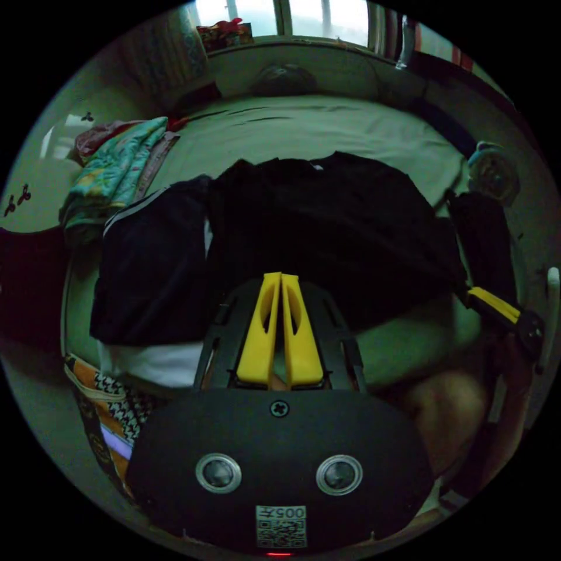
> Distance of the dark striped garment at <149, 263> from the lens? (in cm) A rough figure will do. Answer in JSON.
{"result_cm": 21}
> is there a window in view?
yes, at the top
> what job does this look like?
folding or sorting clothes
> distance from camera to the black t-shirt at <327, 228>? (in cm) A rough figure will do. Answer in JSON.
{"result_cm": 27}
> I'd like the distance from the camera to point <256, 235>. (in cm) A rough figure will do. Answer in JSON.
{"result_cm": 27}
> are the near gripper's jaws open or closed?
They're closed or very nearly closed, with the tips together.
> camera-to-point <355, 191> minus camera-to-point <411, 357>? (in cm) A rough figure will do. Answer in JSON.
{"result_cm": 8}
